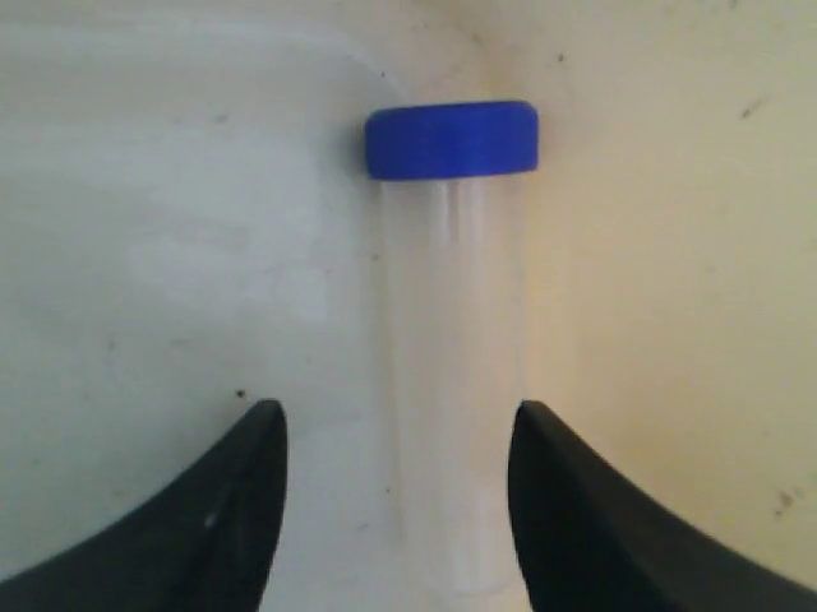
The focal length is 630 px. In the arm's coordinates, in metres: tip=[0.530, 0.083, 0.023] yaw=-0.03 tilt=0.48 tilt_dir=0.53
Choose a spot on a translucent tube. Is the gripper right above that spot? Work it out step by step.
Translucent tube: pixel (452, 230)
Going straight down, the gripper lands at: (364, 413)
Gap right in the picture ≈ 0.014 m
Gap up in the picture ≈ 0.041 m
Picture right, in the arm's axes = (cos(yaw), sin(yaw)) = (cos(-0.03), sin(-0.03)) = (1.000, -0.030)
Picture up, in the arm's axes = (-sin(yaw), cos(yaw)) = (0.030, 1.000)
Move = gap right × picture right + gap up × picture up = 0.014 × (1.000, -0.030) + 0.041 × (0.030, 1.000) = (0.015, 0.041) m
New position = tip + move = (0.530, 0.083) + (0.015, 0.041) = (0.545, 0.124) m
Distance to move = √(0.015² + 0.041²) = 0.044 m
Lined up (within 0.02 m)? 0.044 ≥ 0.02, so no
